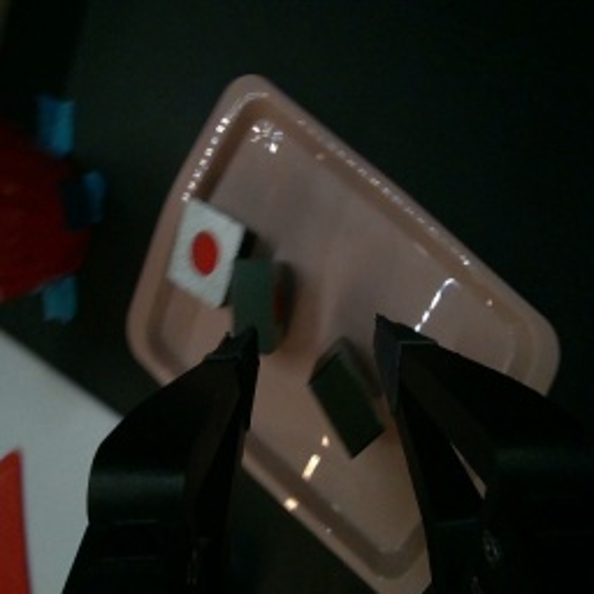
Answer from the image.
Query: i need the depth for the pink tray located at [430, 233]
(1) 59 millimeters
(2) 210 millimeters
(3) 112 millimeters
Result: 2
Query: Estimate, in the real 3D scene, the distance from the point at [270, 240] to the pink tray located at [430, 233].
(1) 167 millimeters
(2) 99 millimeters
Result: 2
Query: I want to know how far the point at [270, 240] is from the camera.
(1) 144 millimeters
(2) 237 millimeters
Result: 2
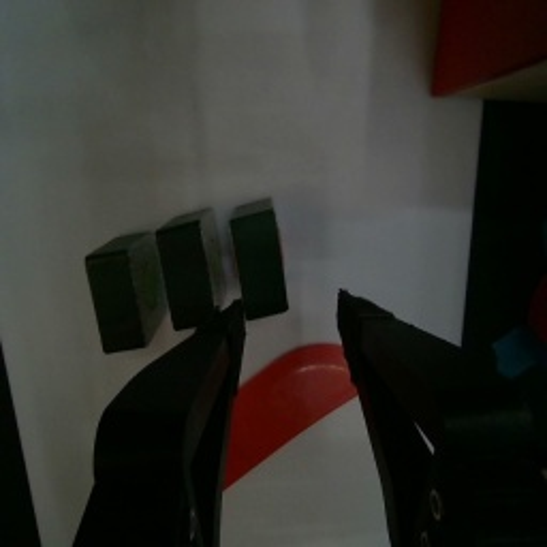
Query: i need the depth for the point at [43, 353]
(1) 133 millimeters
(2) 279 millimeters
(3) 192 millimeters
(4) 403 millimeters
Result: 3
Query: Estimate, in the real 3D scene, the distance from the point at [387, 71] to the point at [283, 159].
(1) 31 millimeters
(2) 62 millimeters
Result: 2
Query: I want to know how far the point at [154, 159] is from the camera.
(1) 176 millimeters
(2) 109 millimeters
Result: 1
